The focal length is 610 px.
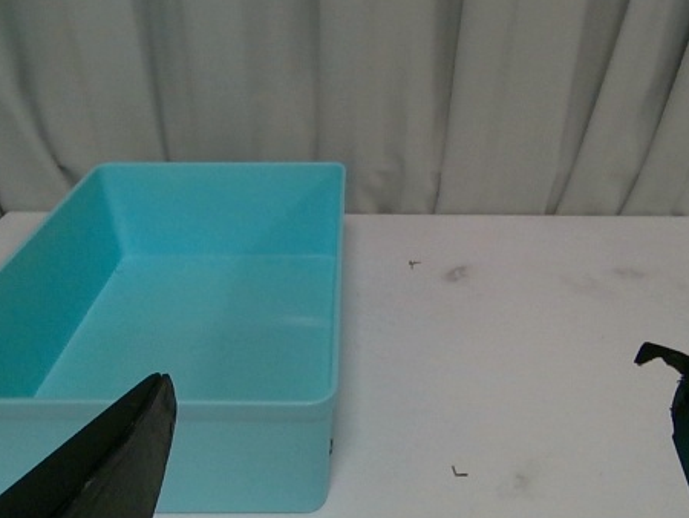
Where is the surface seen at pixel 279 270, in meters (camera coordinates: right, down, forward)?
(-0.063, 0.011, 0.595)

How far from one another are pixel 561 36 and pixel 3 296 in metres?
0.513

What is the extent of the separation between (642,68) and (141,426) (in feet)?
2.022

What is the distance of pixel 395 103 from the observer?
596 millimetres

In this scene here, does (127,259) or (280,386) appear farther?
(127,259)

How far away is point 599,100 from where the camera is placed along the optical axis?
0.596 metres

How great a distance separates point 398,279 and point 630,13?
0.325 metres

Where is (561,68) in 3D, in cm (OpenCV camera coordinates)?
(20.6, -18.1, 57.3)

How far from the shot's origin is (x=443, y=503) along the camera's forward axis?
0.381 m

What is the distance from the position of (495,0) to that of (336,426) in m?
0.390

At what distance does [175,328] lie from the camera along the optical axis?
52.0 cm

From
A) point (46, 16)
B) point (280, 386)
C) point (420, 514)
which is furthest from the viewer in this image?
point (46, 16)

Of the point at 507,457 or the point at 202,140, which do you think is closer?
the point at 507,457

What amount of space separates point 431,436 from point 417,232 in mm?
292

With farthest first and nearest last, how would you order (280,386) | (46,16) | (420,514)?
(46,16), (280,386), (420,514)

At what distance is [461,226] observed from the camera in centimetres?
69.0

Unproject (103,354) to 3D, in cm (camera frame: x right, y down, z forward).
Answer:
(-19.3, 7.7, 49.3)

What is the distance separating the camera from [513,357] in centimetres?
49.6

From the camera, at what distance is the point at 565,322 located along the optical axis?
537mm

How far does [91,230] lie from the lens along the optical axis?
1.811 ft

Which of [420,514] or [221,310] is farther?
[221,310]

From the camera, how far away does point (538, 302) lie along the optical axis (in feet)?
1.846

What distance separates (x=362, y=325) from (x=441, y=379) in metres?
0.090
